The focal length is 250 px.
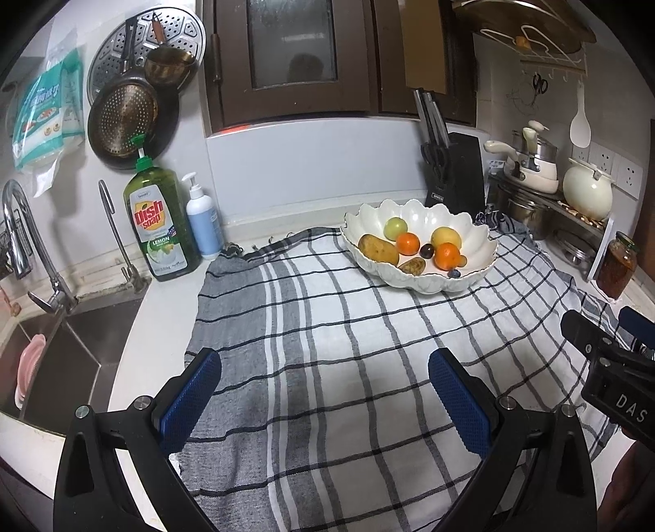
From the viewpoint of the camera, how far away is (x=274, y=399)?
24.9cm

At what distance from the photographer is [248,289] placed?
41.3 cm

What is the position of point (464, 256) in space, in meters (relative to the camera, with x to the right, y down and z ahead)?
(0.255, -0.039, 0.408)

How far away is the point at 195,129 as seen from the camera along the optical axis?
399 millimetres

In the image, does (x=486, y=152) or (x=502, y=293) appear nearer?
(x=502, y=293)

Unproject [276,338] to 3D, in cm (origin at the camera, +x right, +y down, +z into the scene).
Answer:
(-6.4, 8.0, 32.5)

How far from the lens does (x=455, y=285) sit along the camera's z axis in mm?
325

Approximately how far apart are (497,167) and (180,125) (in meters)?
0.814

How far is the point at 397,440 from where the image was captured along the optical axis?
8.02 inches

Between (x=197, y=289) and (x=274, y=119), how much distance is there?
399mm

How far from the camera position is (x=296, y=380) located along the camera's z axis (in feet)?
0.880

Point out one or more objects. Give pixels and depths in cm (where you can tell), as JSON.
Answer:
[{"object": "checked cloth", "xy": [328, 327], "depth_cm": 33.5}, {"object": "sink", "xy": [74, 356]}]

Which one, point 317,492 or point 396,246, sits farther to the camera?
point 396,246

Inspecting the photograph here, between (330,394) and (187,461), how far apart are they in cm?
17.6

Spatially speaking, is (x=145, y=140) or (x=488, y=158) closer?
(x=145, y=140)

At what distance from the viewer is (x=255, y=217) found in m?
0.548

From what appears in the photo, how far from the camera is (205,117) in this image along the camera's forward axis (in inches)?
16.23

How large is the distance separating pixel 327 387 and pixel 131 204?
443mm
